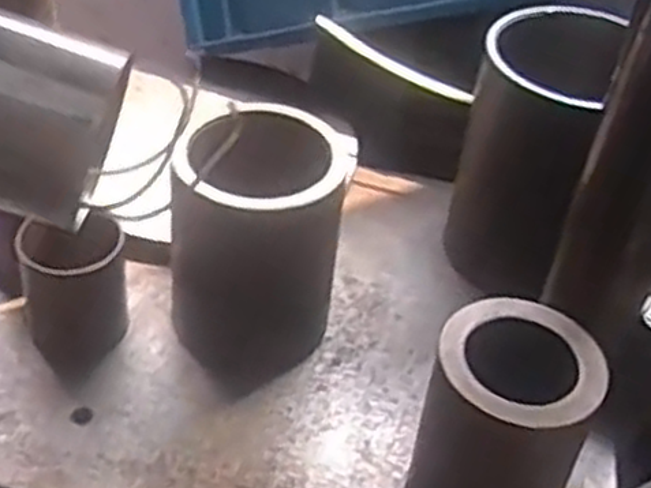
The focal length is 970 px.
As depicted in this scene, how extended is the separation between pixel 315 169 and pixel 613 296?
7.91 inches

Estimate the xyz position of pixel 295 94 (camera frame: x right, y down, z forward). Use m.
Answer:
(-0.030, -0.146, 0.935)

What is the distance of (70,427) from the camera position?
625mm

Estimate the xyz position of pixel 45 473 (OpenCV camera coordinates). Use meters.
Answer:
(-0.174, 0.142, 0.598)

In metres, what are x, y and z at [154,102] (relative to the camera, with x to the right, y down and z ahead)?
(-0.156, -0.129, 0.867)

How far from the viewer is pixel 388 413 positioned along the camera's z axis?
65.6 centimetres

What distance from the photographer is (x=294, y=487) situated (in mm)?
608

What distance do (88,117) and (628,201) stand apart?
0.319 metres

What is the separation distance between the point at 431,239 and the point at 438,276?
41 millimetres

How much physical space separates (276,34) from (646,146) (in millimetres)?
413

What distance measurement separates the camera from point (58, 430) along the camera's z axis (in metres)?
0.622

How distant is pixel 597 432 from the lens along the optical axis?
0.660m

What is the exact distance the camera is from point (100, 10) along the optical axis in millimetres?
1203

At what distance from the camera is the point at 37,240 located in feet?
2.151

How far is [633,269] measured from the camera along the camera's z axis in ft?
1.963

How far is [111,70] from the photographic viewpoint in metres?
0.437
